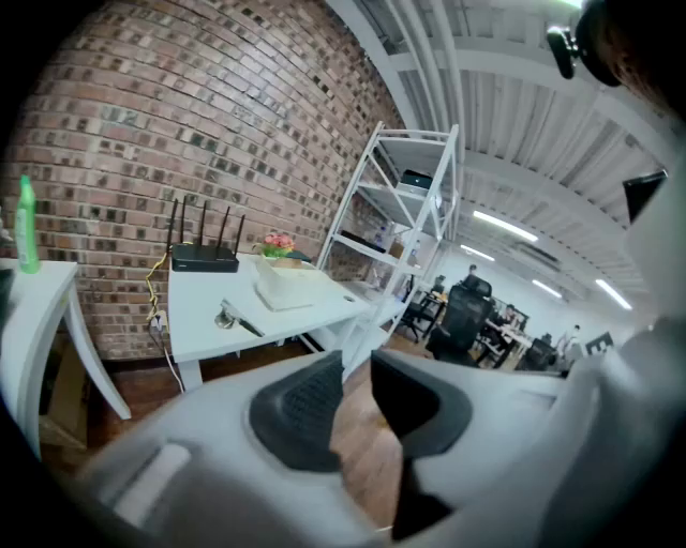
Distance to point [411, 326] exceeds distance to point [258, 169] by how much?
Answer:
165.7 centimetres, approximately.
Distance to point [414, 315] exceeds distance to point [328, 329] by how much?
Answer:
90.4 centimetres, approximately.
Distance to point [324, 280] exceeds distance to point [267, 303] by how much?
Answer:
7.7 centimetres, approximately.
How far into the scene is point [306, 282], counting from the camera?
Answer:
Approximately 48.3 centimetres.
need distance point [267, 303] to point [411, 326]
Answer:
I get 230.3 centimetres.
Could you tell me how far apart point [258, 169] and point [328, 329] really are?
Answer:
122.6 centimetres or so.
